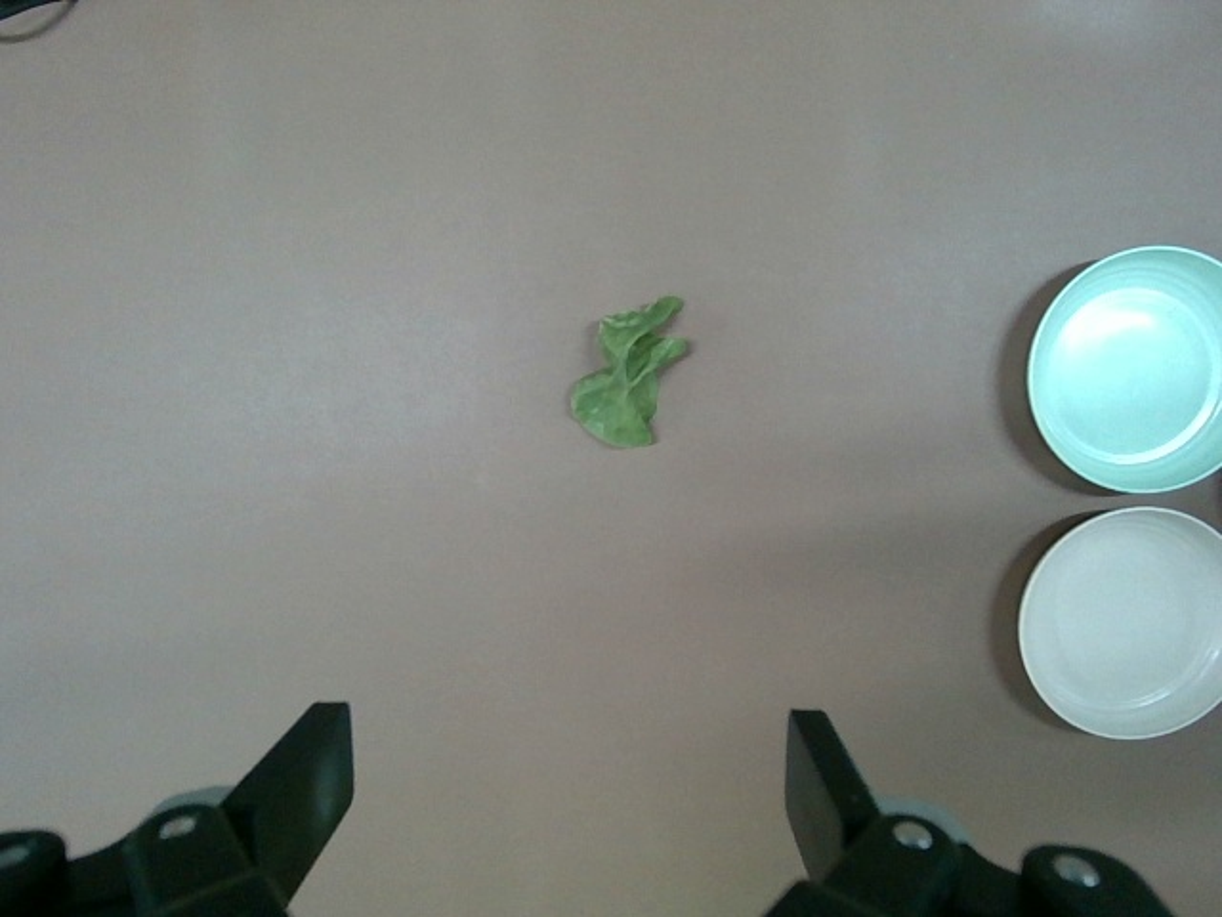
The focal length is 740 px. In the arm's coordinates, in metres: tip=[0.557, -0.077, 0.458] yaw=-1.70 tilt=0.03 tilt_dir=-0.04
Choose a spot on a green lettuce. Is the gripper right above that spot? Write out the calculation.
Green lettuce: at (613, 402)
Spot straight below the gripper: (607, 511)
Error right in the picture: about 0.006 m
Error up in the picture: about 0.091 m
Picture right, in the arm's axes = (cos(yaw), sin(yaw)) = (cos(-1.70), sin(-1.70)) = (-0.129, -0.992)
Picture up, in the arm's axes = (-sin(yaw), cos(yaw)) = (0.992, -0.129)
Move = error right * picture right + error up * picture up = 0.006 * (-0.129, -0.992) + 0.091 * (0.992, -0.129) = (0.089, -0.018) m
New position = tip + move = (0.557, -0.077) + (0.089, -0.018) = (0.646, -0.095) m
Distance to move = sqrt(0.089^2 + (-0.018)^2) = 0.091 m
Lined up (within 0.02 m)? 0.091 >= 0.02, so no
